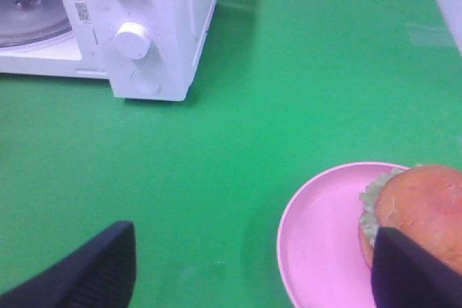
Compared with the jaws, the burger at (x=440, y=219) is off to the right.
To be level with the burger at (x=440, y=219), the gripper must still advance 17.4 centimetres.
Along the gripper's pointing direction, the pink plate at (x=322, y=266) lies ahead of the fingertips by 22.2 centimetres.
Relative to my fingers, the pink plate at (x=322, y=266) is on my right.
